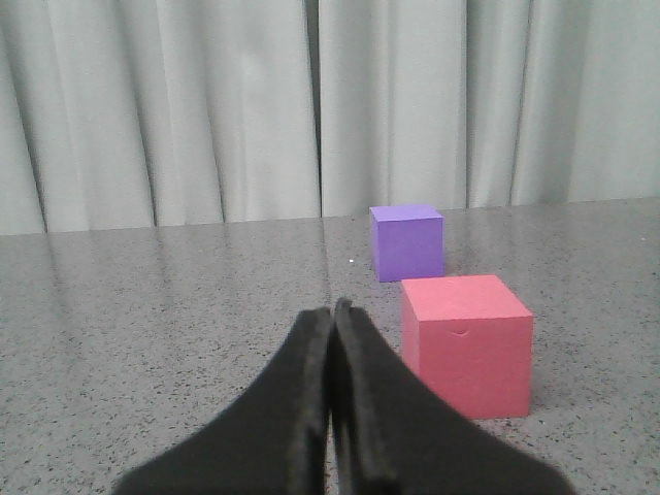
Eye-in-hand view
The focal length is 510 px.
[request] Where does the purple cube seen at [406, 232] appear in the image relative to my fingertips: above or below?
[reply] Above.
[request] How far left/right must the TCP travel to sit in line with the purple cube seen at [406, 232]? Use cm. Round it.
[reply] 7 cm right.
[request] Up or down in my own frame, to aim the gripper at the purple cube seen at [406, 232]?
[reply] Down.
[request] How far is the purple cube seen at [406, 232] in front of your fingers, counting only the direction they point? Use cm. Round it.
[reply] 34 cm.
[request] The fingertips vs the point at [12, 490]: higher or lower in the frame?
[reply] Higher.
